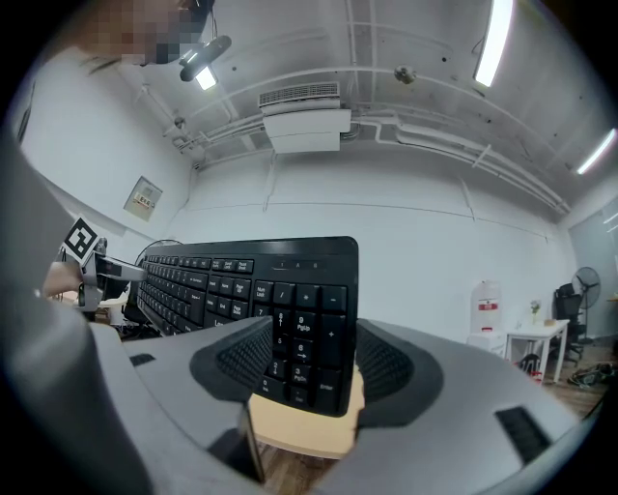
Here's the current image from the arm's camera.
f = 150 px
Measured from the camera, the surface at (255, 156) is 7 ft away.
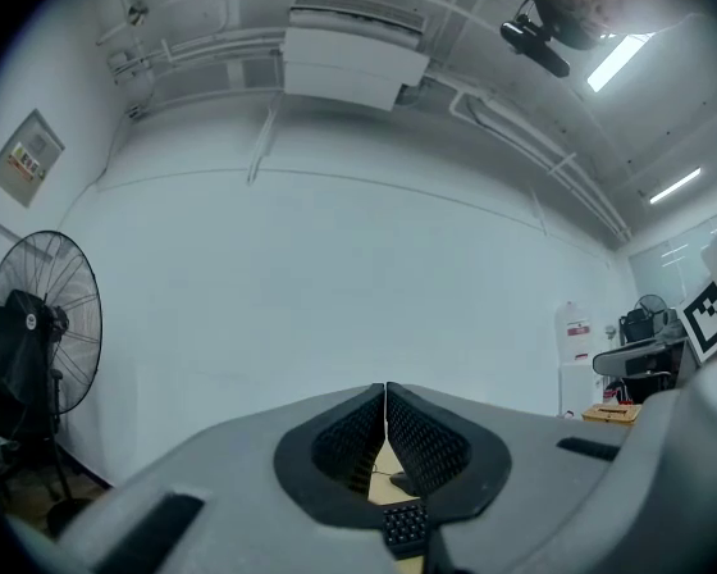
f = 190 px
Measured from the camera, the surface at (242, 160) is 3 ft away.
